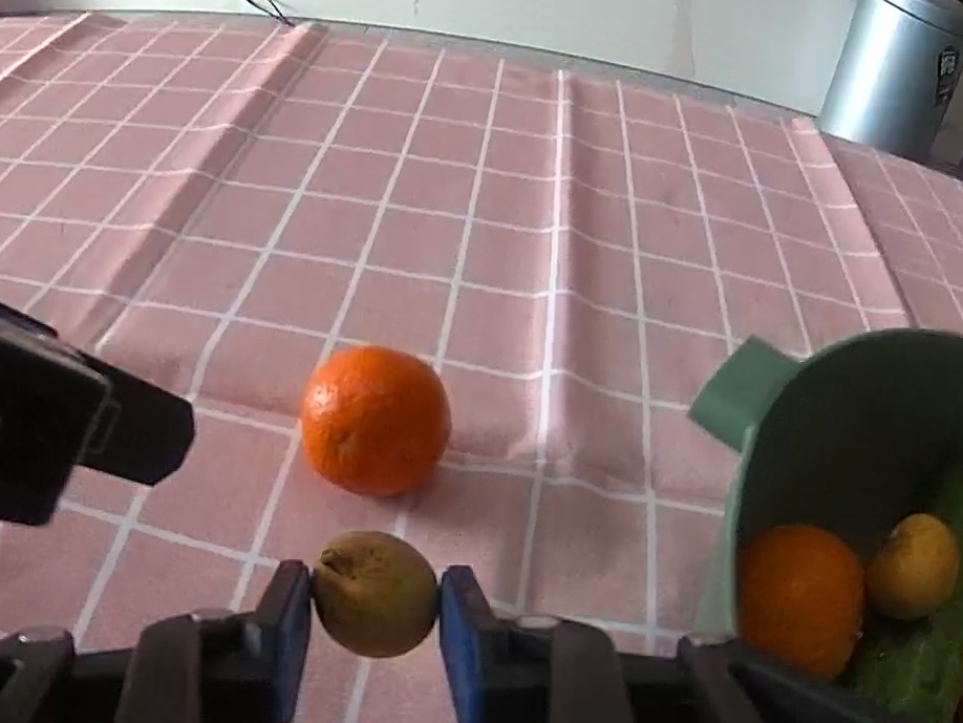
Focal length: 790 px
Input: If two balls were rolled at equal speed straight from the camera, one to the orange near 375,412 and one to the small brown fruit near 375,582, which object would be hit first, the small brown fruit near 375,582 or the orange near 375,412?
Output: the small brown fruit
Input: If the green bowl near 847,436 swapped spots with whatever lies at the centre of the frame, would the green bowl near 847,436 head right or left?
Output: left
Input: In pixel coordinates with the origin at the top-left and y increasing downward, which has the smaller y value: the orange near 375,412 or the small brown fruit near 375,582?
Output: the orange
